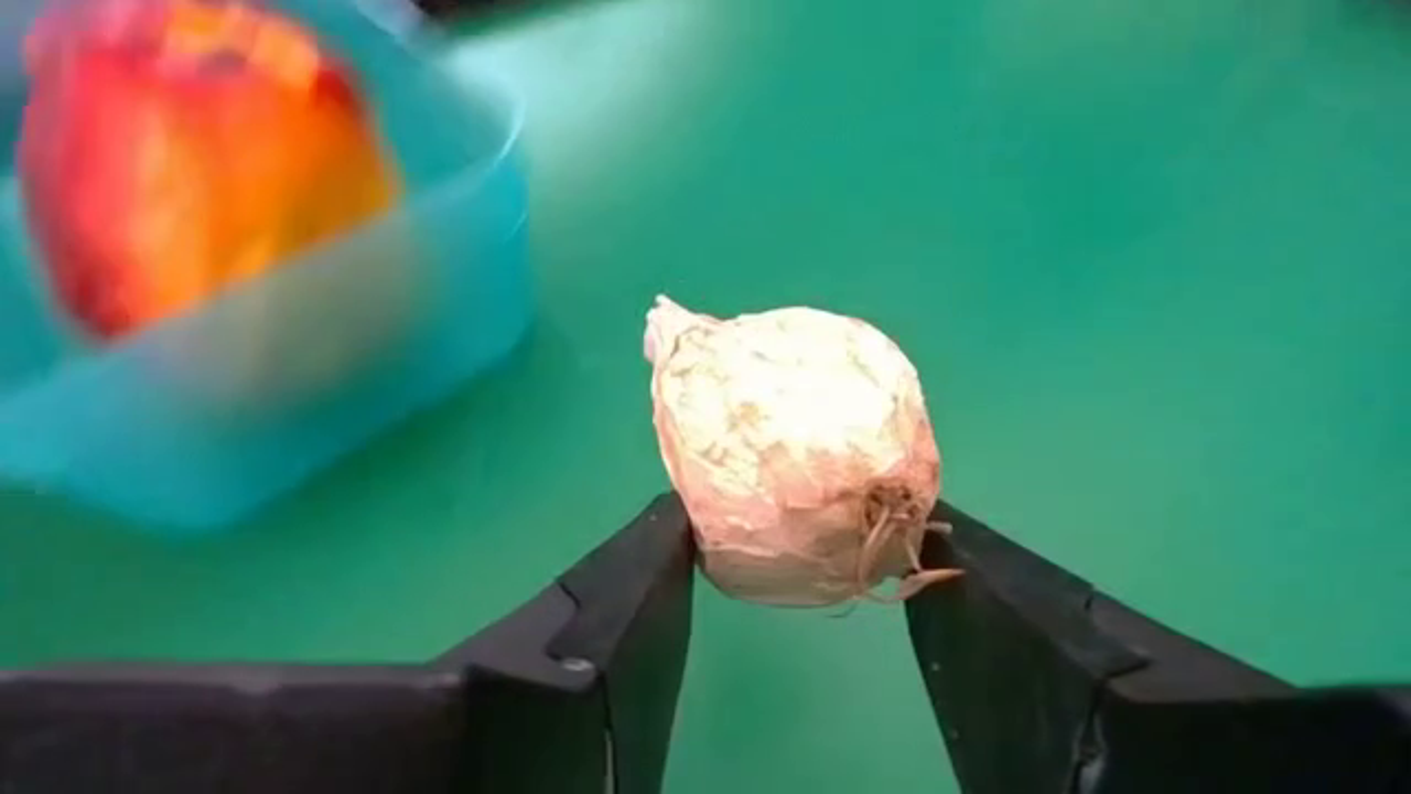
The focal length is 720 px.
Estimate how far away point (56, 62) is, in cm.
13.5
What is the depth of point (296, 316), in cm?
14.9
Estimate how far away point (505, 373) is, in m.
0.205
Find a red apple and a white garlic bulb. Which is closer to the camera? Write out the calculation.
Red apple: pixel (190, 164), depth: about 13.4 cm
White garlic bulb: pixel (796, 442), depth: about 8.7 cm
Depths: 8.7 < 13.4
Closer to the camera: white garlic bulb
